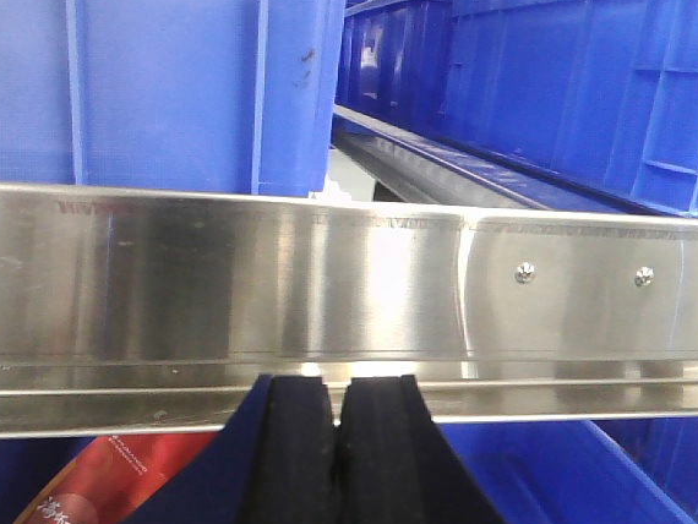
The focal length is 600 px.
1. Pixel column 599, row 274 is further than pixel column 364, row 367 by how much?
44 mm
2. Would the rail seen at column 318, row 280 be more than 100 mm from the camera in this shot?
Yes
3. So how far away from us is pixel column 611, row 332 in this picture?
284 mm
